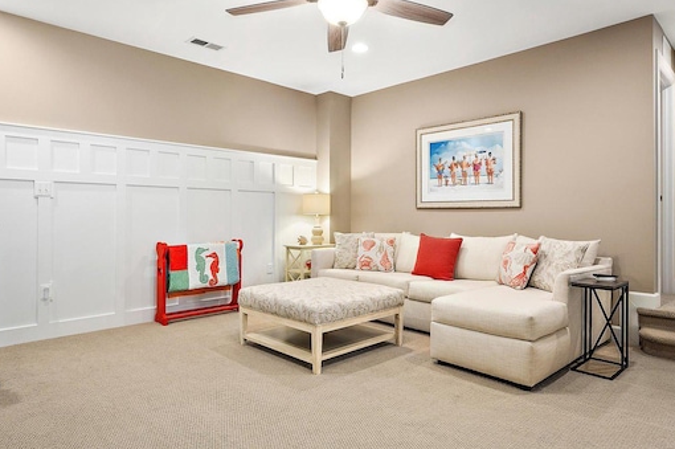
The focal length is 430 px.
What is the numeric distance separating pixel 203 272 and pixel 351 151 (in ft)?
9.17

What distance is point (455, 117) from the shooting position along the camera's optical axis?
502 centimetres

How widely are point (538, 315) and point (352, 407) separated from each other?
4.20 feet

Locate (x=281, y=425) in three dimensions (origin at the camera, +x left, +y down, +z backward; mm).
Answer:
(292, 1045, -2282)

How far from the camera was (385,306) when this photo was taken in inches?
139

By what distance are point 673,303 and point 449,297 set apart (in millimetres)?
2176

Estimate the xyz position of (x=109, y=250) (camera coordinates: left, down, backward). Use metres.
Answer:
(2.22, 0.26, -4.22)

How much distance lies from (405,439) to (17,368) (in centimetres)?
277

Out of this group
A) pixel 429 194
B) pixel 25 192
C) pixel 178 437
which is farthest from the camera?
pixel 429 194

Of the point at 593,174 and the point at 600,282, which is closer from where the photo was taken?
the point at 600,282

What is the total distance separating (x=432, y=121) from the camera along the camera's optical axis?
5.25 m

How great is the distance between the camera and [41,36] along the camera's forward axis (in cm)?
384

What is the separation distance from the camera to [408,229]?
5.55 meters

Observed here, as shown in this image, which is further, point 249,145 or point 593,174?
point 249,145

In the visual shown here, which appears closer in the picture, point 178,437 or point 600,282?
point 178,437

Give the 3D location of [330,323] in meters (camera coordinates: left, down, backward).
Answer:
(0.05, 0.71, -3.12)

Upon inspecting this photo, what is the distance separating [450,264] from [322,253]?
1555 millimetres

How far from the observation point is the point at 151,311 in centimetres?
453

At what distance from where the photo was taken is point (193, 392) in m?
2.71

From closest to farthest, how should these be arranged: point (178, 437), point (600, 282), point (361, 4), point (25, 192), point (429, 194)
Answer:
point (178, 437) < point (361, 4) < point (600, 282) < point (25, 192) < point (429, 194)

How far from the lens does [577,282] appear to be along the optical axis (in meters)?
3.09

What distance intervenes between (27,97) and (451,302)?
397cm

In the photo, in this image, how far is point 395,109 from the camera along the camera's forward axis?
567cm
